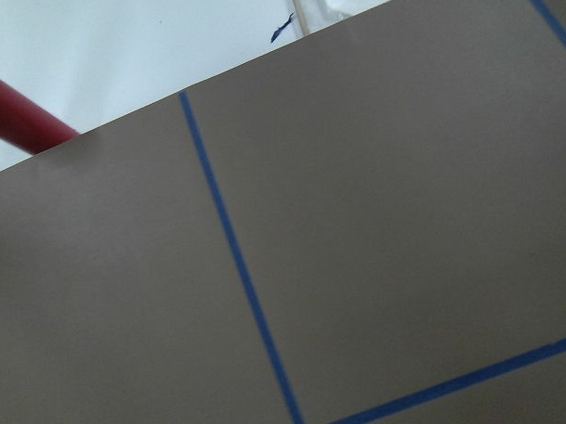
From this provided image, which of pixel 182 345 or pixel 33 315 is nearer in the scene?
pixel 182 345

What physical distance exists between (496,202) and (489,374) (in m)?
0.154

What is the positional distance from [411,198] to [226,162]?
7.82 inches

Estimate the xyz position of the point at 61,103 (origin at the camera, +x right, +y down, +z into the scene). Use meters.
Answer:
(-0.342, -0.169, 0.672)

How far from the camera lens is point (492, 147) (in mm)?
418

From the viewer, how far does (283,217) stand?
0.442 metres

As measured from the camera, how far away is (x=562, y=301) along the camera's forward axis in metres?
0.368

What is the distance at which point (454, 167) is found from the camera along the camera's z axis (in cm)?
42.1

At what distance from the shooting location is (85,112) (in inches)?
25.91

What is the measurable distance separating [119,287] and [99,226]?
7.5 centimetres

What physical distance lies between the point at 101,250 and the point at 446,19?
0.454 metres

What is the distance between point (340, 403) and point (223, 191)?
0.782 feet

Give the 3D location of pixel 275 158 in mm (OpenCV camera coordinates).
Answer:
(-8, -58, 463)

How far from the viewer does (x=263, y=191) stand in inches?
17.93

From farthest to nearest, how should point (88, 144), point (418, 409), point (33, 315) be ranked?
1. point (88, 144)
2. point (33, 315)
3. point (418, 409)

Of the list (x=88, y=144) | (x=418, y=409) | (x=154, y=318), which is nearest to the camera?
(x=418, y=409)

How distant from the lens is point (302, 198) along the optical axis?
0.445 meters

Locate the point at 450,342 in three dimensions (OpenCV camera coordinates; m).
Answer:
(0.147, 0.115, 0.377)

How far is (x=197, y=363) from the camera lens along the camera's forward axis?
41.9 cm

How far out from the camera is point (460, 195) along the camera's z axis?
412 mm

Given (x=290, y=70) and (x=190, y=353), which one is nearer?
(x=190, y=353)

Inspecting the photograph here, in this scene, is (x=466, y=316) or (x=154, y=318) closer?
(x=466, y=316)

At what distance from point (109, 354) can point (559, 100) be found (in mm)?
514
